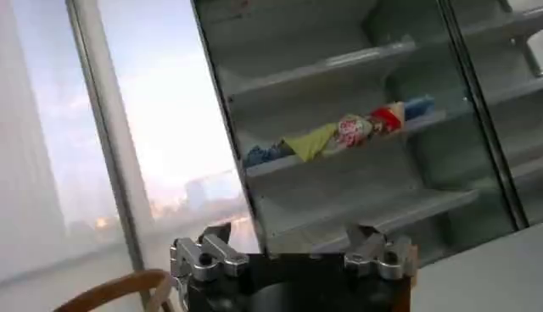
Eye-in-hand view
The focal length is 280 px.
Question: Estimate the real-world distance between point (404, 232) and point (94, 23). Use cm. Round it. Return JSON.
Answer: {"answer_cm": 214}

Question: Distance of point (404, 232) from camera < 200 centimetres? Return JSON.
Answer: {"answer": true}

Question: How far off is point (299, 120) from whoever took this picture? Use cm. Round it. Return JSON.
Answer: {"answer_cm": 151}

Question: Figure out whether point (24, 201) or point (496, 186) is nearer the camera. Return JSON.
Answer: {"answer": "point (496, 186)"}

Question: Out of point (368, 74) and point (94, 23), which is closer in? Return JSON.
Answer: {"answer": "point (368, 74)"}

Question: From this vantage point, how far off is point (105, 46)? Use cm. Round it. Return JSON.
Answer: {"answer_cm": 167}

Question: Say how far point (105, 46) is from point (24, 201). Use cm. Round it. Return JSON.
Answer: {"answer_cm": 100}

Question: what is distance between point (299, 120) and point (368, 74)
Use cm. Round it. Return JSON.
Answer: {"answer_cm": 42}

